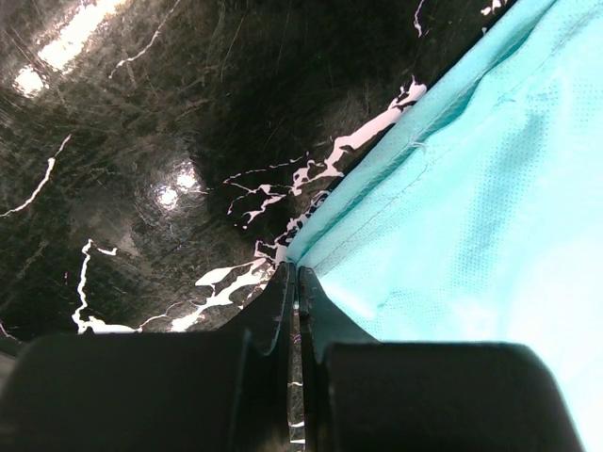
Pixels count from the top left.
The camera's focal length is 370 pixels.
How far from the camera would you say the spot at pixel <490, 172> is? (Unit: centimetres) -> I'd say 14.0 centimetres.
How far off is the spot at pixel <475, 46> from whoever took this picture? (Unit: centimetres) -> Close to 11.3 centimetres.
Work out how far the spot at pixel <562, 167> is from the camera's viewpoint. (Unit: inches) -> The depth is 5.6 inches.
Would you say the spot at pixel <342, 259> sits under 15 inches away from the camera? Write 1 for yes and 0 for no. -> 1
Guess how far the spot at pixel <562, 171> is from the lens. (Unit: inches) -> Maybe 5.7 inches.
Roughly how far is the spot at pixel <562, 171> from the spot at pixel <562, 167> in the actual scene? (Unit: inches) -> Estimated: 0.1 inches.
